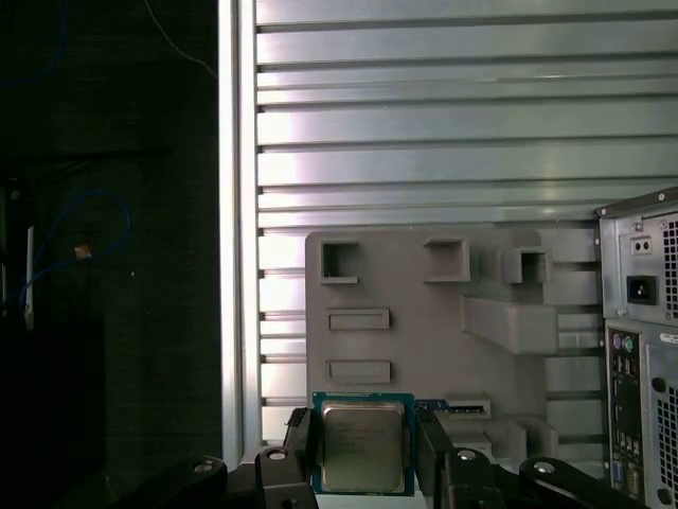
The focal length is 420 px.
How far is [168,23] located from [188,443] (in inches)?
50.22

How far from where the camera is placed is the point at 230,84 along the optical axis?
404mm

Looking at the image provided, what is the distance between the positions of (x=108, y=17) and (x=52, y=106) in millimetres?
329

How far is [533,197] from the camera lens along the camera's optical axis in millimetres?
394

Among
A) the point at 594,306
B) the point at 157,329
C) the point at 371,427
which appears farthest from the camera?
the point at 157,329

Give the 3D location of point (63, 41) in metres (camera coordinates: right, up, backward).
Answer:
(-0.867, 0.682, -1.298)

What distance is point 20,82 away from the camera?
1.296 meters

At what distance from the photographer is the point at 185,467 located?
0.101 metres

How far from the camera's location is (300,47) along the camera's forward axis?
1.335ft

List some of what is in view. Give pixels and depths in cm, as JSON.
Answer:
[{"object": "grey moulded holder", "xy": [424, 318], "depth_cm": 38.4}, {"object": "cpu", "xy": [363, 451], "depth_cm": 14.3}, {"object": "ribbed metal table", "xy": [424, 106], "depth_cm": 40.1}, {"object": "computer case", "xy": [641, 350], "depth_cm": 32.9}]

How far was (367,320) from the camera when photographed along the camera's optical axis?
0.377 meters

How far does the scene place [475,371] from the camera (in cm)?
38.0

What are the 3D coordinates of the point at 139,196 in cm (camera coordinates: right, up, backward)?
(-61.1, 19.2, -127.2)

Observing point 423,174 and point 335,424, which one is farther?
point 423,174

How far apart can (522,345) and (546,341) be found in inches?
0.54

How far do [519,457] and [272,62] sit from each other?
0.420 metres

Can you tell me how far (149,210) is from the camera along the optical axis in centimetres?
127.0

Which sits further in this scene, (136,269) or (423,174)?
(136,269)
